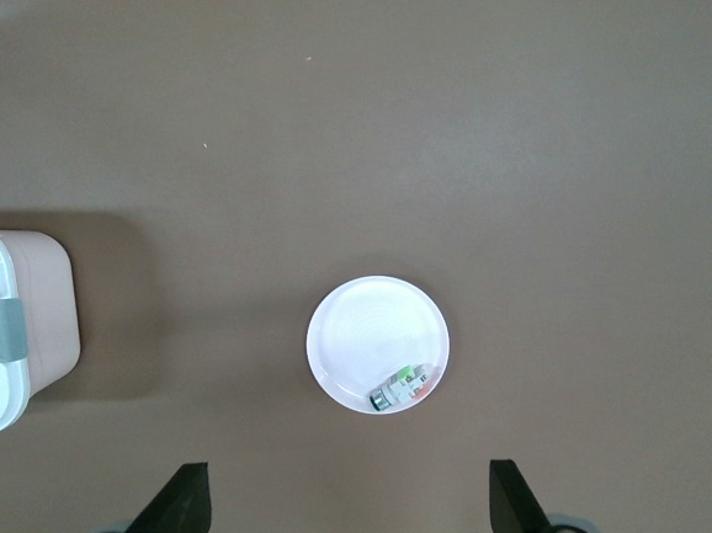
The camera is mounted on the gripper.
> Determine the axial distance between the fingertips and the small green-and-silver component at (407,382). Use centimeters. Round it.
For the fingertips to be even with the small green-and-silver component at (407,382), the arm must advance 44 centimetres.
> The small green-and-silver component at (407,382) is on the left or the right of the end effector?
The small green-and-silver component at (407,382) lies to the gripper's right.
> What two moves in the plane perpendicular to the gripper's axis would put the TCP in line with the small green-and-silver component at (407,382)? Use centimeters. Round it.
To line the gripper up with the small green-and-silver component at (407,382) in its own frame, it should move 5 centimetres to the right and 10 centimetres down.
